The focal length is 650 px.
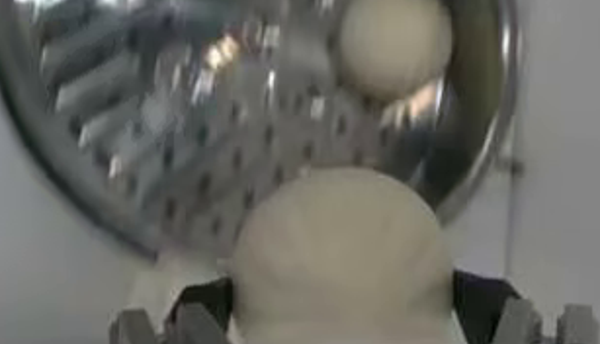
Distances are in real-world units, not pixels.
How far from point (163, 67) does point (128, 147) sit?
0.051 metres

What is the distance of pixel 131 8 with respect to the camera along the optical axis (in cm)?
36.7

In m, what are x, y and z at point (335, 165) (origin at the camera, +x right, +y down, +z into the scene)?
(0.022, -0.004, 0.403)

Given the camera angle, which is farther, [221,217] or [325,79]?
[325,79]

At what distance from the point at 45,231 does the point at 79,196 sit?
0.162 metres

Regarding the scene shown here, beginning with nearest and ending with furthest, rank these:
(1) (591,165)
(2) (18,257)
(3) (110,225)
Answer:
(3) (110,225)
(2) (18,257)
(1) (591,165)

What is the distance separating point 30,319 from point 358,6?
1.025ft

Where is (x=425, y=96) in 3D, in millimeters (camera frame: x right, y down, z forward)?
(81, -49, 414)

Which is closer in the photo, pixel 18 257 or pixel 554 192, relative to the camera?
pixel 18 257

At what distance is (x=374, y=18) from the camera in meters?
0.393

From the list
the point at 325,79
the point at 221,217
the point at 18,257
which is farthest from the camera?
the point at 18,257

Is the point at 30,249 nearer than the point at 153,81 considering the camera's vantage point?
No

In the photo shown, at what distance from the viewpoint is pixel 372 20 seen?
0.393 meters

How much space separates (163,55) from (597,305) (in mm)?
403

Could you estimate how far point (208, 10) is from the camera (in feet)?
1.261

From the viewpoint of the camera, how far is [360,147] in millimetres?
410

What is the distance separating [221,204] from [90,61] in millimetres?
107

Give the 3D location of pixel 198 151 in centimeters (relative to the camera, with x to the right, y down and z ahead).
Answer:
(-5.8, -1.2, 37.1)

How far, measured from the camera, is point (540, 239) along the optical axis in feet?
1.982

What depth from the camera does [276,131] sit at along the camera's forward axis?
39.0cm

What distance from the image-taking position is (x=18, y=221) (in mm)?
466

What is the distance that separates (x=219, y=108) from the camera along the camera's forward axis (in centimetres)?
37.9

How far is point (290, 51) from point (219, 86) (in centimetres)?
5.2
